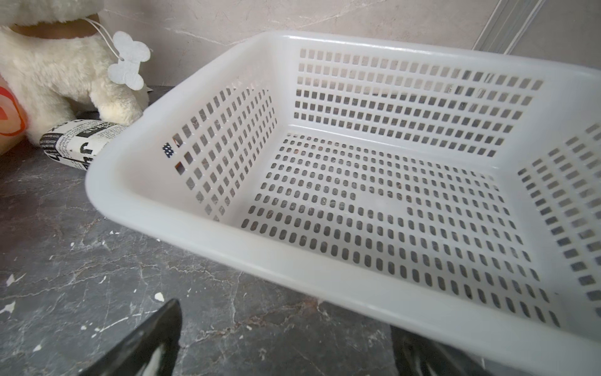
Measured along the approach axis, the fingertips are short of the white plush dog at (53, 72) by 19 cm.
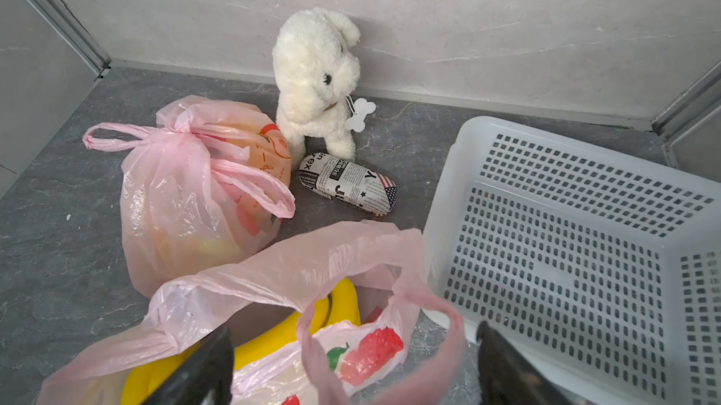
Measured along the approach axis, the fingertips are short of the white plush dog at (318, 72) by 30 cm.
